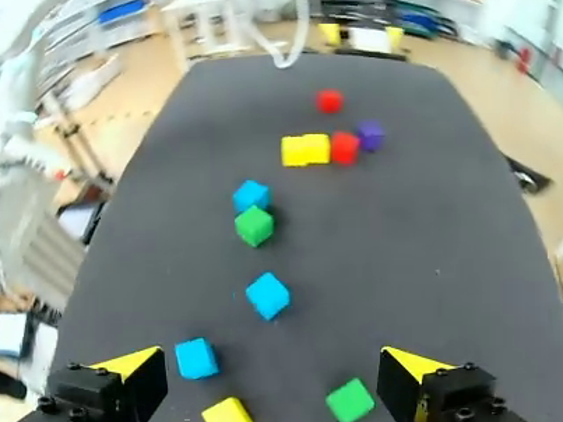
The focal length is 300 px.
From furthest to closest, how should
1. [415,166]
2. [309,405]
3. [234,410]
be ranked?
[415,166], [309,405], [234,410]

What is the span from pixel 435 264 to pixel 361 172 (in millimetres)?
168

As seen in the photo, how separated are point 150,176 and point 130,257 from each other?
0.147m

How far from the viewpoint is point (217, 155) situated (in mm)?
450

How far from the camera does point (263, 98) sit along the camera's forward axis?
55.4 centimetres

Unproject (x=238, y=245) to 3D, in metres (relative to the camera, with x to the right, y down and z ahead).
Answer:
(-0.051, 0.040, 0.343)

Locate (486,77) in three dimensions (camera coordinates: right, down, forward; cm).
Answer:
(224.2, -157.2, 245.2)

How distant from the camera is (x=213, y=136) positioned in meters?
0.484

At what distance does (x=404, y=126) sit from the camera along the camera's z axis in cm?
48.7

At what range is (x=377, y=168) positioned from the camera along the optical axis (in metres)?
0.418

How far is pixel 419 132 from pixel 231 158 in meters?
0.331

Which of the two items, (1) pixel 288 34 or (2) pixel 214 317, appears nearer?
(2) pixel 214 317

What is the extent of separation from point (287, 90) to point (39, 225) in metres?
0.612

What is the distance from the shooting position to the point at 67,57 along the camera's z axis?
126.23 inches

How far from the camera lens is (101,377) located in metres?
0.061

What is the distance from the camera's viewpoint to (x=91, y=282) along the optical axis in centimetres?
31.6

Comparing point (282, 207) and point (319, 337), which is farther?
point (282, 207)

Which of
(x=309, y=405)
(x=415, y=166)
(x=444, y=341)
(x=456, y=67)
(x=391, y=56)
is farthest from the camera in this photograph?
(x=456, y=67)

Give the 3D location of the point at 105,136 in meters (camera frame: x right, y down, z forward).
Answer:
(-1.312, -0.602, 1.897)

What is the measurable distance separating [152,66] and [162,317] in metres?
3.160

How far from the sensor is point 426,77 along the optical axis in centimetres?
63.1

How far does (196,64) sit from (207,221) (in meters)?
0.549
